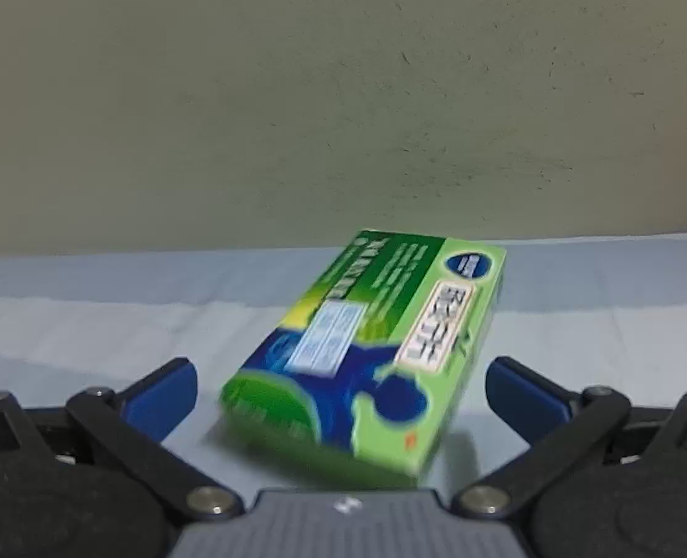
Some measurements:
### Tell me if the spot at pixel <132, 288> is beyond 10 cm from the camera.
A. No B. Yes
B. Yes

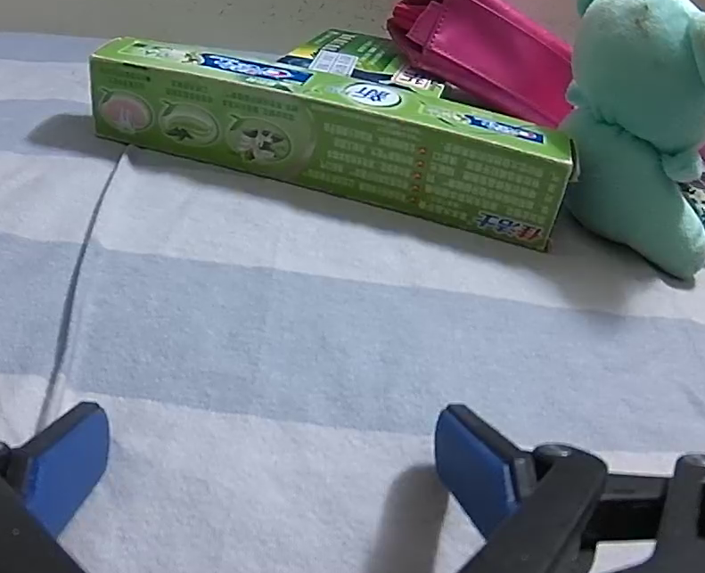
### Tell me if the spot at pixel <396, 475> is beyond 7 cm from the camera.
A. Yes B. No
A. Yes

